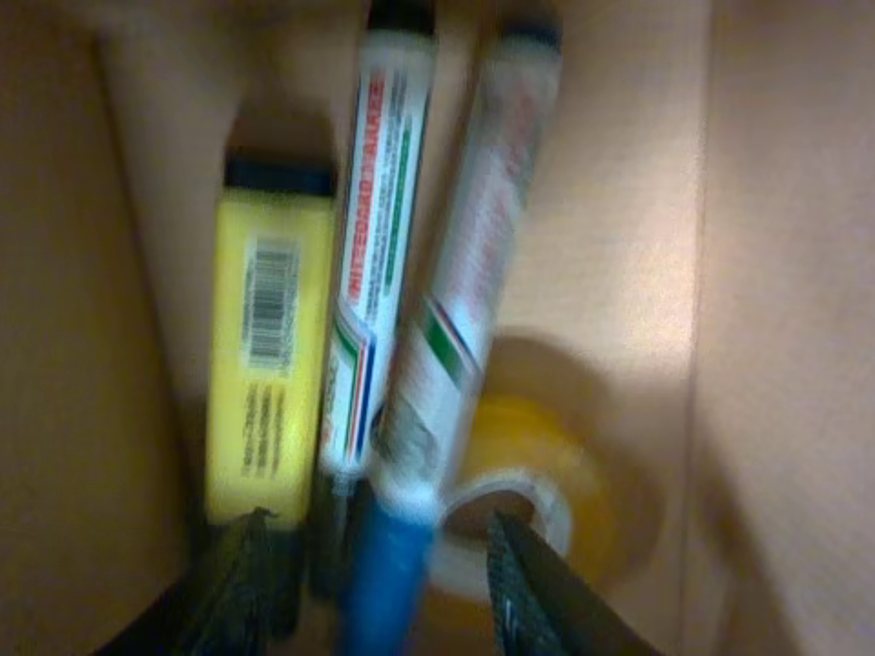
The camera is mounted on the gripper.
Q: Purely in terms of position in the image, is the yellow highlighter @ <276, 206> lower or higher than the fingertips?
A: higher
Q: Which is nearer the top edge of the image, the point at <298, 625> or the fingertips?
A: the fingertips
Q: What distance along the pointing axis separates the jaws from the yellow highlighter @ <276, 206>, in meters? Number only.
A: 0.049
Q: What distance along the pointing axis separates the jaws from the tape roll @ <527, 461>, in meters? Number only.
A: 0.040
